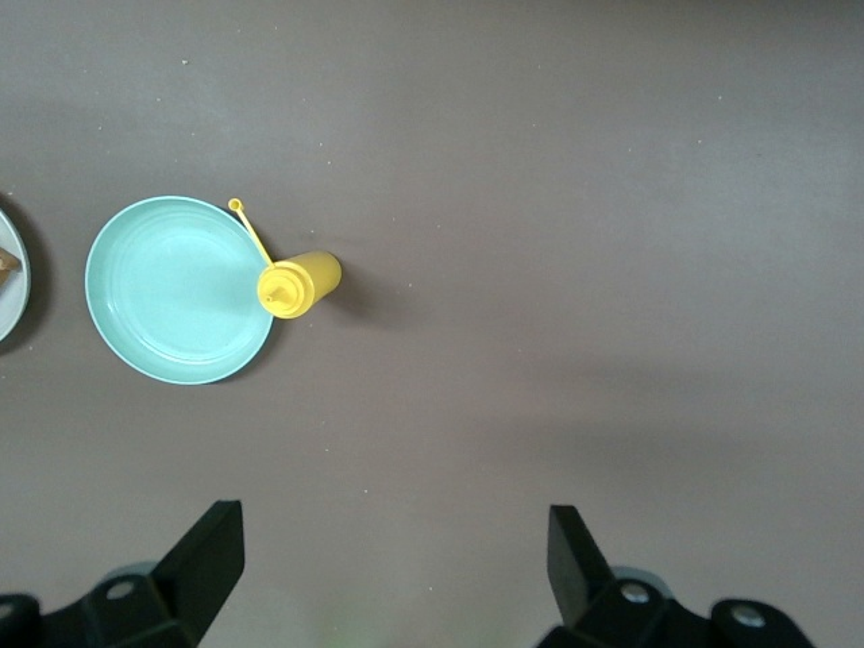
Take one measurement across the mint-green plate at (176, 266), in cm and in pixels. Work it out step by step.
True size: about 19.7 cm
Edges: (162, 197), (190, 383)
Size in pixels = sqrt((190 - 162)^2 + (383 - 197)^2) = 188 px
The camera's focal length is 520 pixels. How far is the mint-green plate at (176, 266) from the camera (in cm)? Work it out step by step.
Depth = focal length * true size / size in pixels = 520 * 19.7 / 188 = 54.5 cm
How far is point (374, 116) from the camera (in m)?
0.53
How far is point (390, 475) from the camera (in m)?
0.61
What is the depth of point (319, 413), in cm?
59.6
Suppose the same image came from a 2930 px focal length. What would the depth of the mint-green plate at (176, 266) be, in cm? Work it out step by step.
Depth = focal length * true size / size in pixels = 2930 * 19.7 / 188 = 307.0 cm
